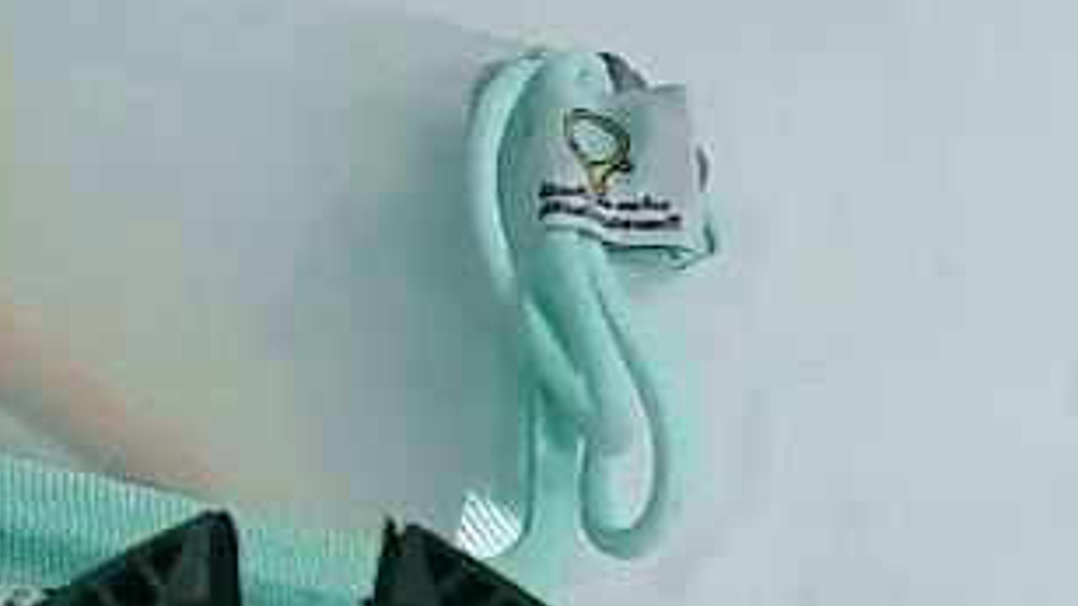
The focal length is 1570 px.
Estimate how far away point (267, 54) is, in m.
0.322
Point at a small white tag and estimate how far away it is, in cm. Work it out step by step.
Pixel: (617, 155)
Edges: (533, 166), (698, 166)
Span in the image = 698 - 533 = 165 px
Physical span ~ 2.9 cm
Distance from the camera = focal length * physical span / span in the image = 1570 * 2.9 / 165 = 27.6 cm
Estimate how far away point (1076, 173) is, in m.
0.371
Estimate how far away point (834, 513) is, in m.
0.306
